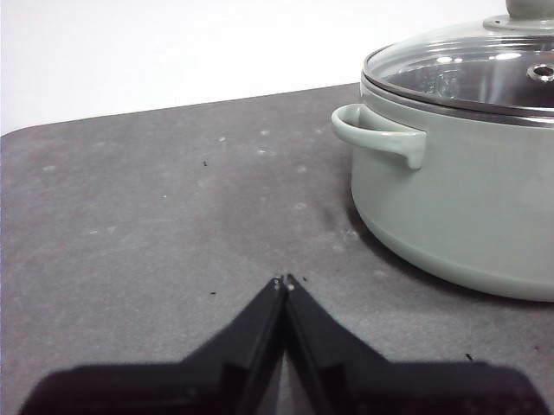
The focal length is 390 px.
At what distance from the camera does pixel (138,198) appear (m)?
about 0.442 m
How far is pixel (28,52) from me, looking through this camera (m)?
about 0.661 m
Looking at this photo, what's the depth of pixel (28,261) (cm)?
about 35.5 cm
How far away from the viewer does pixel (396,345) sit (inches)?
about 9.8 in
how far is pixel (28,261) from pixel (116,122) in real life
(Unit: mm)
about 395 mm
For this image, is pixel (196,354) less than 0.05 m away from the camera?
no
